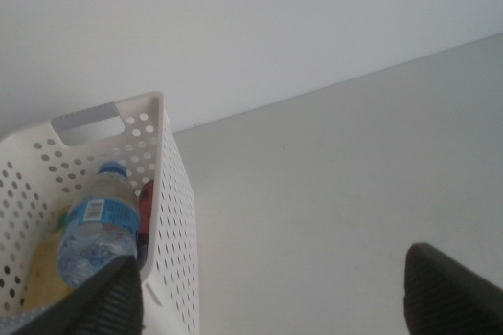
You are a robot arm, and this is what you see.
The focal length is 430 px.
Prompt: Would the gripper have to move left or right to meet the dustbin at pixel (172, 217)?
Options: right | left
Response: left

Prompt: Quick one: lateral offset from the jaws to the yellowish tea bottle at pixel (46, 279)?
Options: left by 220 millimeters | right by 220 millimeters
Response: left by 220 millimeters

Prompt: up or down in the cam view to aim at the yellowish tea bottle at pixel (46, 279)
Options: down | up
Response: down

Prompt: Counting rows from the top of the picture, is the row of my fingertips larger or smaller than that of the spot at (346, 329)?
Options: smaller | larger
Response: smaller

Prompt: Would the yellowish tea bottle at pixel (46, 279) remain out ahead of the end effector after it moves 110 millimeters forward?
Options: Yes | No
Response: Yes

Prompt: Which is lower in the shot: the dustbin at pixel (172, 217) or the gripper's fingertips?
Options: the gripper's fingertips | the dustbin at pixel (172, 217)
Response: the gripper's fingertips

